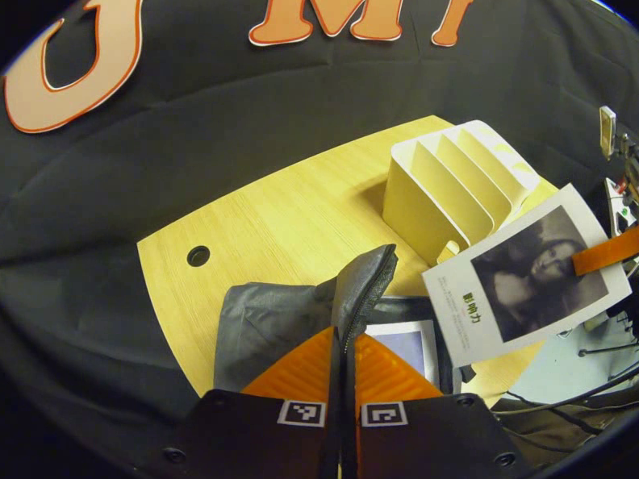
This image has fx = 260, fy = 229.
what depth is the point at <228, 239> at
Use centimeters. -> ~57.3 centimeters
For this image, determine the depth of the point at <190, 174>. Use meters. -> ~0.532 meters
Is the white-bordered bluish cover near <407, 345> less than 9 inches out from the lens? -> no
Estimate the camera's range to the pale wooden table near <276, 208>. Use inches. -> ~24.7 inches
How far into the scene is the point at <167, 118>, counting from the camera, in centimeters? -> ~38.1 centimeters
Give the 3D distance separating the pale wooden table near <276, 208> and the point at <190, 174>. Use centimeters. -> ~23.2 centimeters
